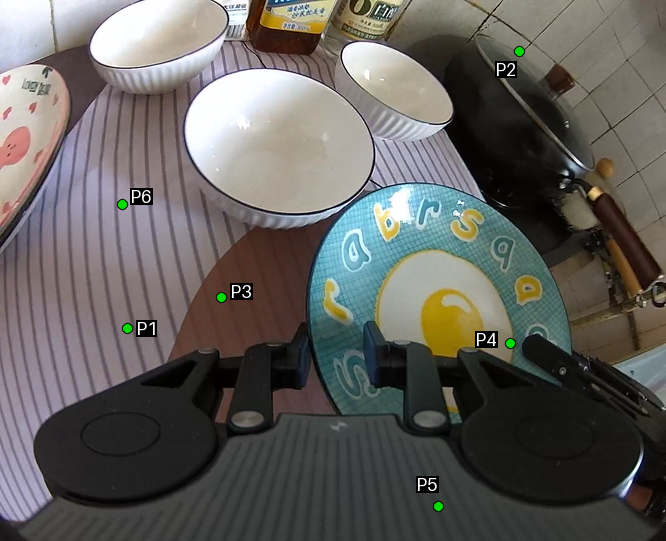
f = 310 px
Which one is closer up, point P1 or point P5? point P5
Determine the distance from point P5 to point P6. 8.5 inches
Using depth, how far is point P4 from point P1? 9.6 inches
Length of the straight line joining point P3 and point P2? 25.3 inches
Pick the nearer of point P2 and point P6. point P6
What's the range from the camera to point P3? 6.8 inches
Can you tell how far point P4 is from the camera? 7.4 inches
